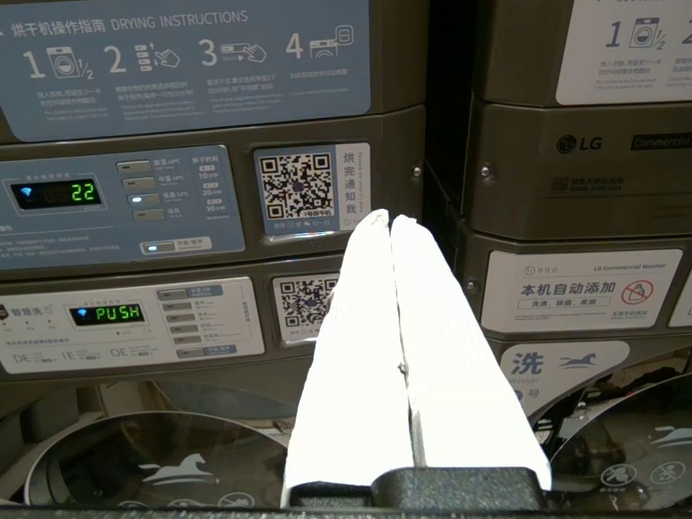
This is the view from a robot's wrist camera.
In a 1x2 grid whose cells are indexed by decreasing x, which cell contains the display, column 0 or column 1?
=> Column 1.
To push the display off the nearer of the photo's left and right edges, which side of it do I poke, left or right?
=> Right.
